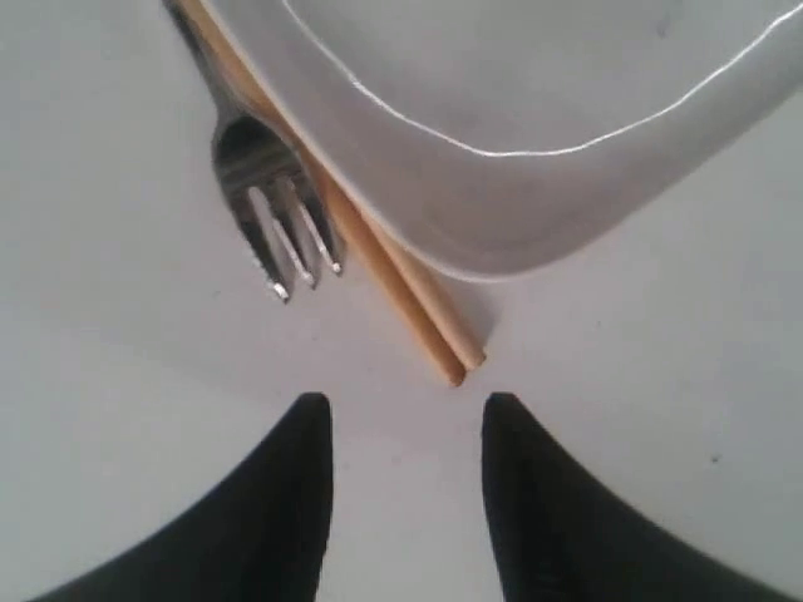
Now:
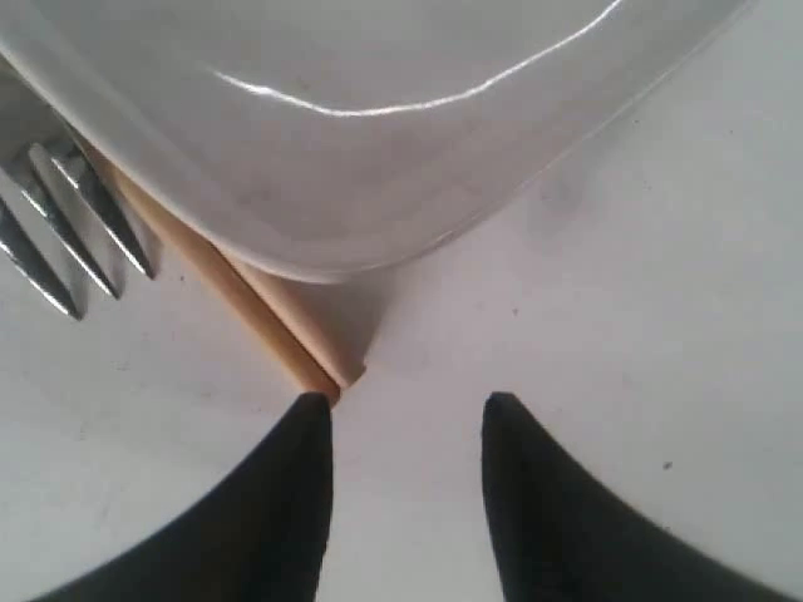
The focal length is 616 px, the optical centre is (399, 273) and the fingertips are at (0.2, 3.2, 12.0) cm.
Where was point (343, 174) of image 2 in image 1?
[486, 202]
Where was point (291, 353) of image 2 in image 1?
[433, 340]
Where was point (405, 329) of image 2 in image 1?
[517, 328]
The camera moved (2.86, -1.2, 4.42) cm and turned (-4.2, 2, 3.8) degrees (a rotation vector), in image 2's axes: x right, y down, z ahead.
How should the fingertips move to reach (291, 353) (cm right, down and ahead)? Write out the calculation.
Match in image 1: (433, 340)
Lens distortion: small
Corrected for the turn = (433, 340) rotated by (4.2, -2, -3.8) degrees = (414, 293)
Shift in x = 414 - 291 = 123 px
Pixels from centre = 414 - 399 = 15 px
Depth = (focal length * move right - pixels from centre * move ahead) / shift = (616 * 2.86 - 15 * 4.42) / 123 = (1761.76 - 66.3) / 123 = 1695.46 / 123 = 13.8 cm
Right of the camera = (x - centre x) * depth / focal length = (291 - 399) * 13.8 / 616 = -2.4 cm
Down from the camera = (y - centre y) * depth / focal length = (353 - 273) * 13.8 / 616 = 1.8 cm
From the fingertips = (right, down, depth) - fingertips = (-2.4, 1.8, 13.8) - (0.2, 3.2, 12.0) = (-2.6, -1.4, 1.8) cm
If I closed now, would that point be between the fingertips? no
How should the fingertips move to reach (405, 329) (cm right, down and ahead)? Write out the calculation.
Match in image 1: (517, 328)
Lens distortion: small
Corrected for the turn = (517, 328) rotated by (4.2, -2, -3.8) degrees = (496, 275)
Shift in x = 496 - 405 = 91 px
Pixels from centre = 496 - 399 = 97 px
Depth = (focal length * move right - pixels from centre * move ahead) / shift = (616 * 2.86 - 97 * 4.42) / 91 = (1761.76 - 428.74) / 91 = 1333.02 / 91 = 14.6 cm
Right of the camera = (x - centre x) * depth / focal length = (405 - 399) * 14.6 / 616 = 0.1 cm
Down from the camera = (y - centre y) * depth / focal length = (329 - 273) * 14.6 / 616 = 1.3 cm
From the fingertips = (right, down, depth) - fingertips = (0.1, 1.3, 14.6) - (0.2, 3.2, 12.0) = (-0.1, -1.9, 2.6) cm
If I closed now, would that point be between the fingertips? no
